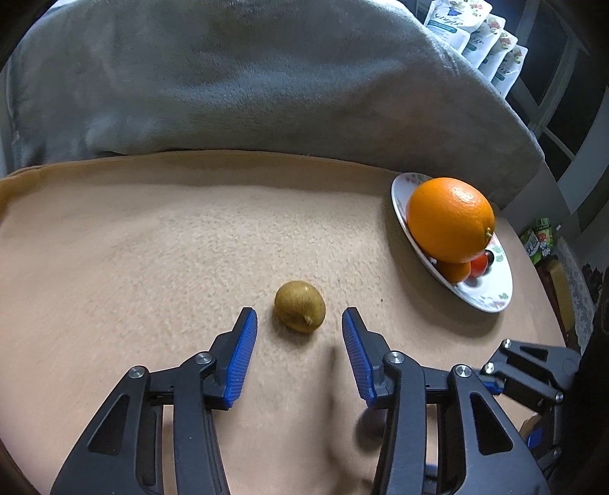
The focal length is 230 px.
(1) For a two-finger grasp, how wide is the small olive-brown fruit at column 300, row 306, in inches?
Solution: 1.1 in
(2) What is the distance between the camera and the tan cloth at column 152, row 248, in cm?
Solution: 13.2 cm
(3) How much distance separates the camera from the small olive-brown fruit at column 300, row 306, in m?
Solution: 0.117 m
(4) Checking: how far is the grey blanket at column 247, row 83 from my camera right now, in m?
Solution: 0.131 m
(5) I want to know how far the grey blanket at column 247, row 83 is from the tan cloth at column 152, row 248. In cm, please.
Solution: 13.1 cm
